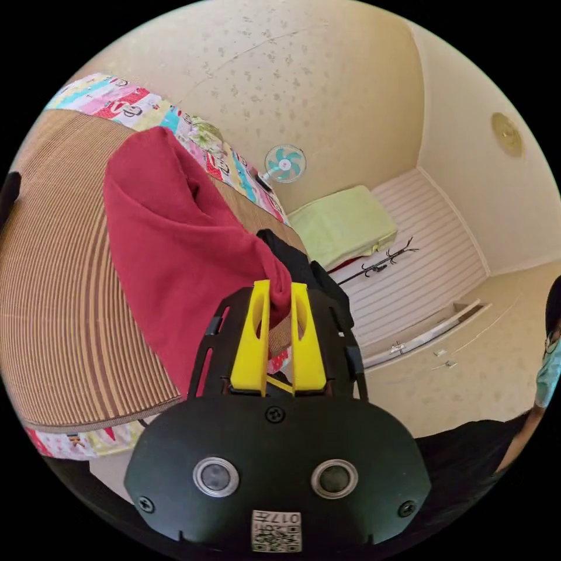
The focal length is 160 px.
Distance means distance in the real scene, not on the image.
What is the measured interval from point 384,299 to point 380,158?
6.560 ft

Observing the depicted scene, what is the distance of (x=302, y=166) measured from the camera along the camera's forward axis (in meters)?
1.190

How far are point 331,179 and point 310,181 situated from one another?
0.314m

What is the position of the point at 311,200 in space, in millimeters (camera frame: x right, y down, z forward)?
(400, -1207, 2148)

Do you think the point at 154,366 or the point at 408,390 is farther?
the point at 408,390

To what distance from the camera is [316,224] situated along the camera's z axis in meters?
2.113

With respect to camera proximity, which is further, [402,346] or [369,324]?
[369,324]

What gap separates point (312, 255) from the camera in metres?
2.104

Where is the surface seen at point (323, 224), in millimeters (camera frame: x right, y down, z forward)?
(532, -812, 2079)

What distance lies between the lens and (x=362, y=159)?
1595mm

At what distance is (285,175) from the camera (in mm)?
1249

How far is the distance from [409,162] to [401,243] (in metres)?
1.414

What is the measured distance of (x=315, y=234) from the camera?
210.9cm

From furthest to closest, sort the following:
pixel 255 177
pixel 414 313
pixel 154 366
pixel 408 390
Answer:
pixel 414 313 → pixel 255 177 → pixel 408 390 → pixel 154 366

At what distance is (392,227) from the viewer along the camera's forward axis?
1.823m

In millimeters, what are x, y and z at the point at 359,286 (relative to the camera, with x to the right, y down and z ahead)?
(1118, 17, 2293)

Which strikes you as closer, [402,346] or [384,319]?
[402,346]

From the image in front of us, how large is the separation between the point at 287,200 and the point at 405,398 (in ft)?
7.758

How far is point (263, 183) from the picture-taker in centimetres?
127.9

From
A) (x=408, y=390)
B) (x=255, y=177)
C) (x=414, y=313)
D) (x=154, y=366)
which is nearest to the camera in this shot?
(x=154, y=366)

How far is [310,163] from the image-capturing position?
5.009 feet

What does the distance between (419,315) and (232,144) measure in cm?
299.0

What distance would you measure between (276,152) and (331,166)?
888 mm
